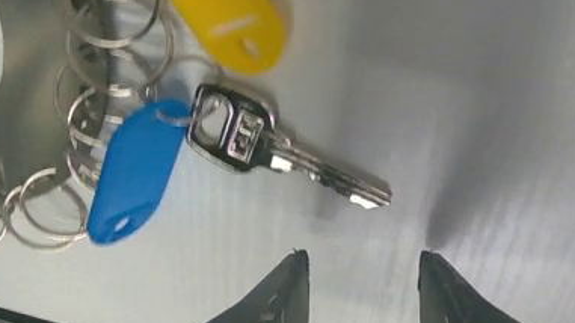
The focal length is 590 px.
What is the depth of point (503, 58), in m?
0.120
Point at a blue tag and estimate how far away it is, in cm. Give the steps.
Location: (147, 141)
Opposite edges: (104, 160), (166, 182)
Apparent size = sqrt((166 - 104)^2 + (182 - 160)^2) = 66 px
Actual size ≈ 1.6 cm
Depth = focal length * actual size / apparent size = 590 * 1.6 / 66 = 14.3 cm
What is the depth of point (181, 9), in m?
0.121
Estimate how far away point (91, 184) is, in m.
0.166
